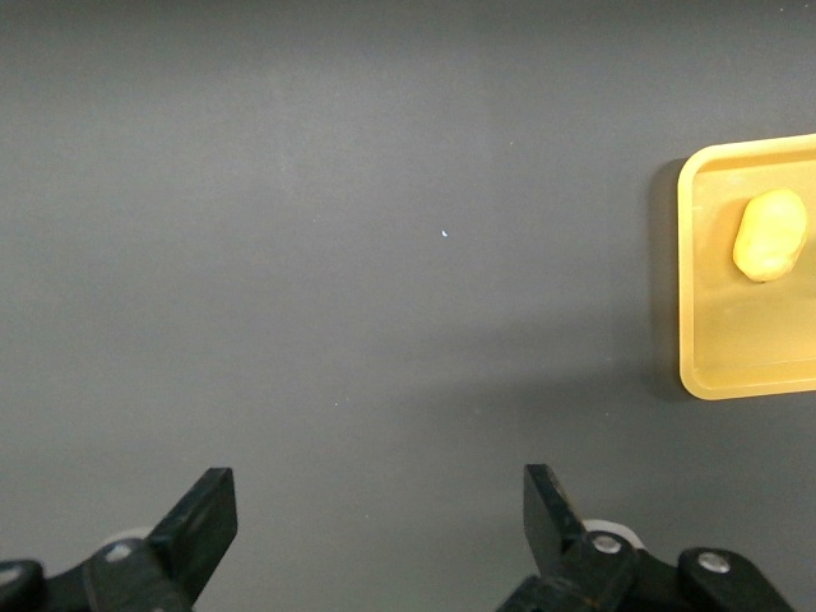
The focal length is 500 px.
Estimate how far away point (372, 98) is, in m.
0.502
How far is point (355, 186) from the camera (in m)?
0.518
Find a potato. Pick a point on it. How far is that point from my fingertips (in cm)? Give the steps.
Where the fingertips would meet: pixel (380, 498), depth: about 16.4 cm
Potato: pixel (769, 235), depth: about 46.6 cm
Ahead = object depth - fingertip depth = 46.6 - 16.4 = 30.2 cm
Right of the fingertips: about 35.1 cm
Down from the fingertips: about -13.5 cm
Total distance = sqrt(ahead^2 + right^2 + down^2) = sqrt(30.2^2 + 35.1^2 + (-13.5)^2) = 48.2 cm
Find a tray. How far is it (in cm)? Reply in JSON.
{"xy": [692, 255], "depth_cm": 50.5}
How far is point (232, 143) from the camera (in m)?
0.513
